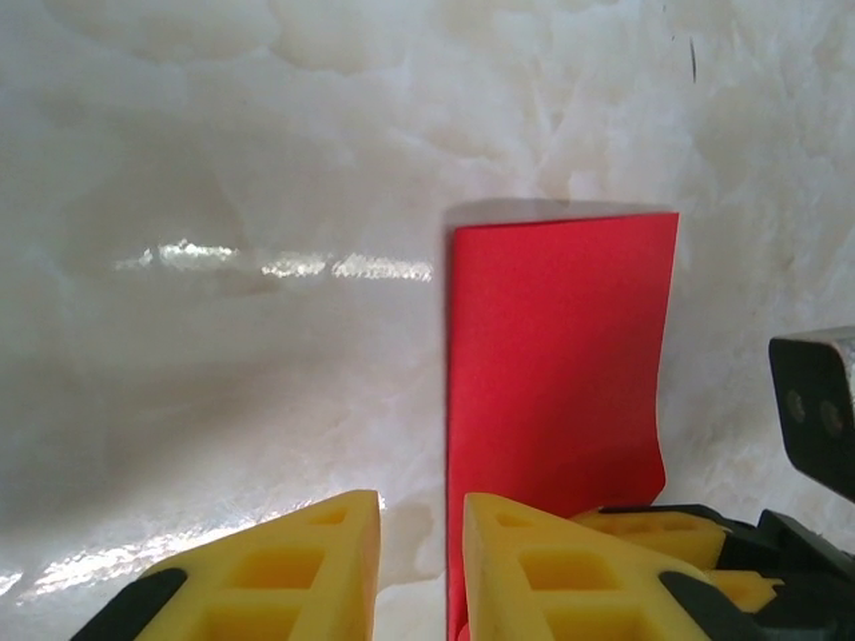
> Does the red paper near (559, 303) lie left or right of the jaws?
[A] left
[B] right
B
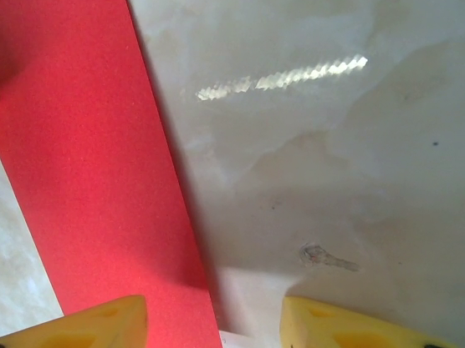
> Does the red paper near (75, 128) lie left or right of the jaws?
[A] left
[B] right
A
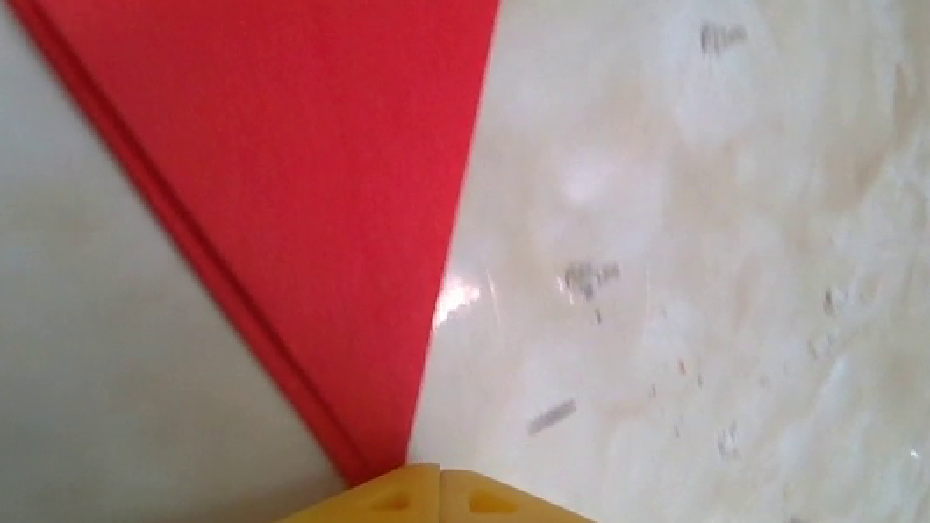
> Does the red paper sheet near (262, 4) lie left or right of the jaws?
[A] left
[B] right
A
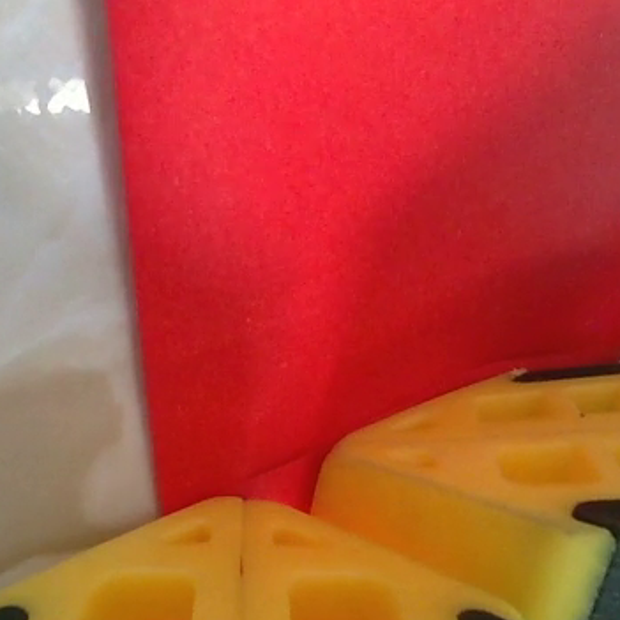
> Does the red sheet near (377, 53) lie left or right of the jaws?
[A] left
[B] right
B
